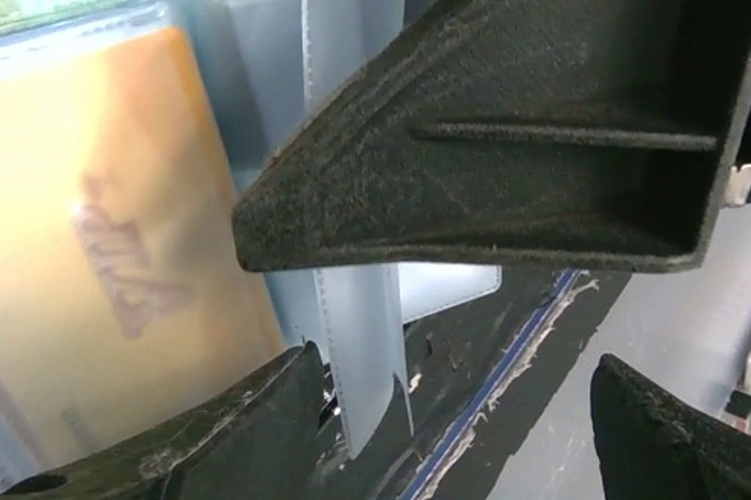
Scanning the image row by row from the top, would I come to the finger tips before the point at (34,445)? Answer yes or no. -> yes
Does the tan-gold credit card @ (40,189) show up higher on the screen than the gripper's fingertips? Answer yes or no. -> yes
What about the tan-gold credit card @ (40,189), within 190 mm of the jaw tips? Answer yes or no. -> yes
